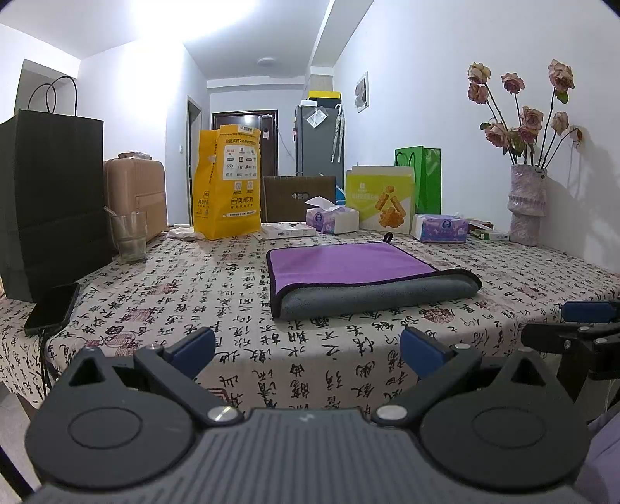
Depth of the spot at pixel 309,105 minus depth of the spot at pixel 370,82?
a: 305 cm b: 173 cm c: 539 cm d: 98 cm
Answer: d: 98 cm
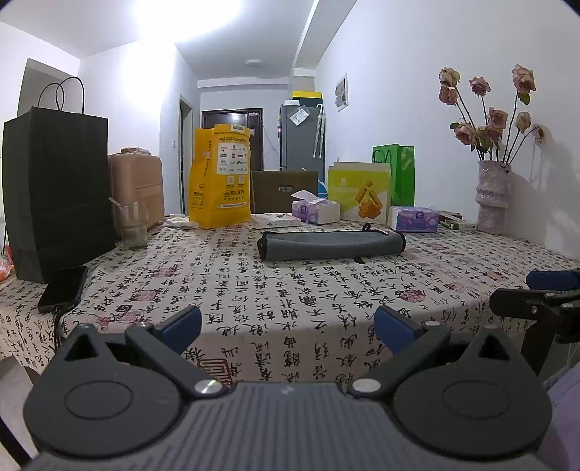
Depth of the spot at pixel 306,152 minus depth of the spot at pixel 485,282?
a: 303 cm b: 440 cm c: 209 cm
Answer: a: 303 cm
